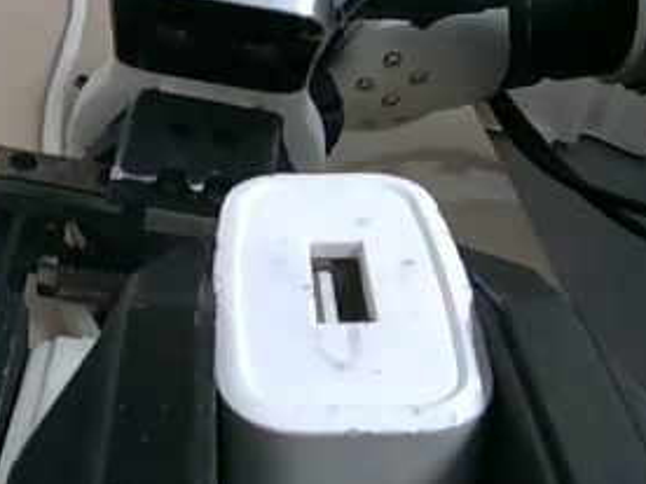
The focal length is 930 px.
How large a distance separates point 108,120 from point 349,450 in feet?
0.575

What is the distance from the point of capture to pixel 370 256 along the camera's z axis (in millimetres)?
83

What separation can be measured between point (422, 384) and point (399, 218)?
0.020m

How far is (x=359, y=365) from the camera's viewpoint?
2.87 inches

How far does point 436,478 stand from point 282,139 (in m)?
0.155

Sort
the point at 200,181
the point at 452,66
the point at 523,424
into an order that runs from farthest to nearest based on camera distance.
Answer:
the point at 452,66 > the point at 200,181 > the point at 523,424

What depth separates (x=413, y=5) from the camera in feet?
0.737

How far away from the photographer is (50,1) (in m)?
0.412

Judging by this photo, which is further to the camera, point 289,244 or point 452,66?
point 452,66

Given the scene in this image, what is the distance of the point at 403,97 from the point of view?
0.293 metres

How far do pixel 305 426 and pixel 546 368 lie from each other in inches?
0.76

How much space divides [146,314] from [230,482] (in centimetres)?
1.5

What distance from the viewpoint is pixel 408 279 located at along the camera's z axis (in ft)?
0.264

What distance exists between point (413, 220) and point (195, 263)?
0.021 meters

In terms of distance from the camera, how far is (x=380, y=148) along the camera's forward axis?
0.363m

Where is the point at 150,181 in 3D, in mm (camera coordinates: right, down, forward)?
(-38, -14, 203)

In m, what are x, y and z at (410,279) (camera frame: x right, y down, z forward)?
(0.007, 0.003, 0.081)

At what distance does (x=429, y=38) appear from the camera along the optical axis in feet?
0.919

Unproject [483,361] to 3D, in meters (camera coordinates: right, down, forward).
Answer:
(0.012, 0.009, 0.075)

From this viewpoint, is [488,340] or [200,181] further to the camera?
[200,181]

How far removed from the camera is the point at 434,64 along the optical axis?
0.289m

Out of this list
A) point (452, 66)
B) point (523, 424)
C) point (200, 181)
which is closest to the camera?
point (523, 424)
